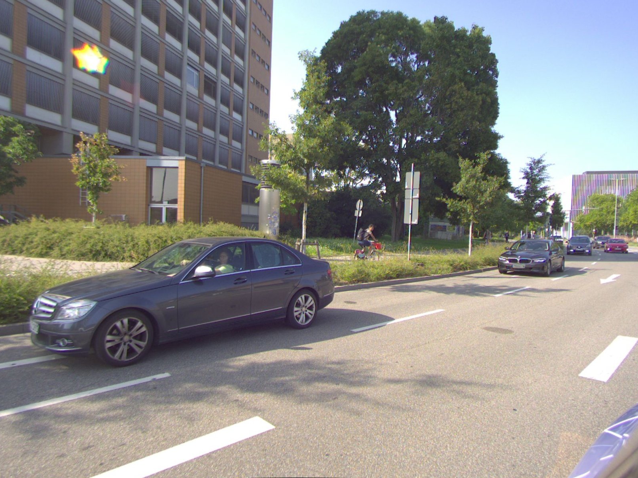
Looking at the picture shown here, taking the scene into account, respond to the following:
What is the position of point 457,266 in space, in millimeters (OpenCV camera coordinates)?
(5989, 1142, 17517)

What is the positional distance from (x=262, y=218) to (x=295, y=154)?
7764mm

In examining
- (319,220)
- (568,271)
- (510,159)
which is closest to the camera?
(568,271)

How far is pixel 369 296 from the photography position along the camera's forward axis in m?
9.52

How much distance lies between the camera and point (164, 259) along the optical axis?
6.11 m

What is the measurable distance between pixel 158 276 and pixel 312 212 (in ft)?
108

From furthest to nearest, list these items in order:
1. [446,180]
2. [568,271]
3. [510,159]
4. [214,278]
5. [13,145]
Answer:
1. [446,180]
2. [510,159]
3. [13,145]
4. [568,271]
5. [214,278]

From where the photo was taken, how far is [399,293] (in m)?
10.3

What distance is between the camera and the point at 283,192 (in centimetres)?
1095

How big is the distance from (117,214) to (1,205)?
7.73 m

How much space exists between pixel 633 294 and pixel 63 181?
2755 centimetres

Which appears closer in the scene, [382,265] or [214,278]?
[214,278]

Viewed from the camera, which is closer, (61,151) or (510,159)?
(61,151)

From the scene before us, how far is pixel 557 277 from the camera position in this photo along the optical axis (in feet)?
49.9

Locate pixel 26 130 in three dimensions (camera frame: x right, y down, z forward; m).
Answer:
(-16.30, -5.80, 21.22)

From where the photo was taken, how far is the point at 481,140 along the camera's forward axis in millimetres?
28877

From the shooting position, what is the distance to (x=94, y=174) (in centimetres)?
1634

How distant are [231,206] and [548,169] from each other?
71.6ft

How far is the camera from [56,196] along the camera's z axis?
77.7 ft

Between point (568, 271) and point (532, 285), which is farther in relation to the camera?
point (568, 271)

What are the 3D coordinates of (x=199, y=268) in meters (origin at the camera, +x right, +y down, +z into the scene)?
(-1.56, 0.37, 5.09)

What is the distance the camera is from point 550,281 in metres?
13.7

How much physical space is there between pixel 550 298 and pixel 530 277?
18.7 ft
